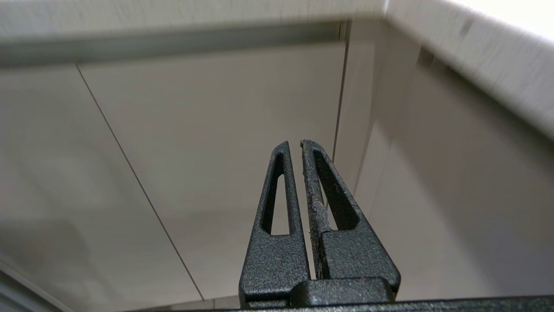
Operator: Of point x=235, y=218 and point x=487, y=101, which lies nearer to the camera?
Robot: point x=487, y=101
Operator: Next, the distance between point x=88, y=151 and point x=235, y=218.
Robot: 26.6 cm
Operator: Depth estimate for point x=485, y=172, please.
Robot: 21.1 cm
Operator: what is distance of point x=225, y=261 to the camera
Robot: 64.5 cm
